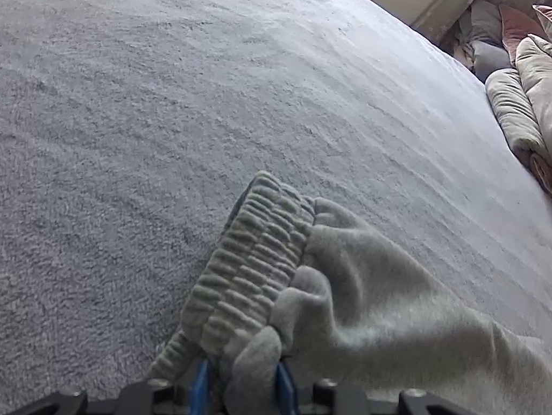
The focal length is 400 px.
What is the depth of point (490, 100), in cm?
98.9
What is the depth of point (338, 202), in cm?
30.9
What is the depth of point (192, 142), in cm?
27.4
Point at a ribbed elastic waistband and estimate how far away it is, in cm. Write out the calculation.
Location: (260, 262)
Endpoints: (203, 271), (271, 306)
Size in the image = √((271 − 203)² + (306 − 271)²) = 76 px
Actual size ≈ 3.2 cm
Distance from the camera = focal length × actual size / size in the image = 400 × 3.2 / 76 = 16.8 cm
